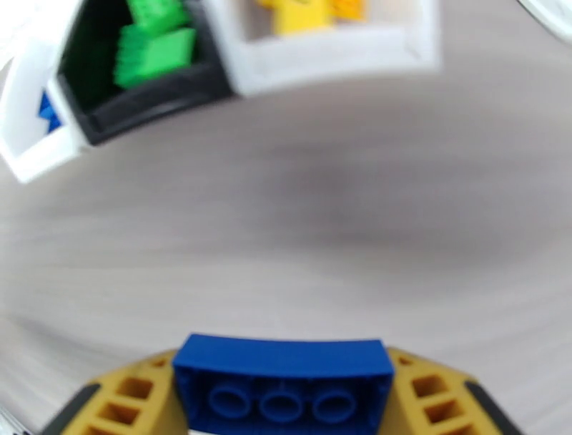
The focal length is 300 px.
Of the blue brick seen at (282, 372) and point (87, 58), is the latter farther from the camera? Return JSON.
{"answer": true}
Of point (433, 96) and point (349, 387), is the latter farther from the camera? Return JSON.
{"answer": false}
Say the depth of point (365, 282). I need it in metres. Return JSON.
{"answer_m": 0.166}
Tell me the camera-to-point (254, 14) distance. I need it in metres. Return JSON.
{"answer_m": 0.179}
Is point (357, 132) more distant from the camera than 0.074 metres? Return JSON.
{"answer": true}
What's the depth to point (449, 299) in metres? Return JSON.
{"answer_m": 0.155}
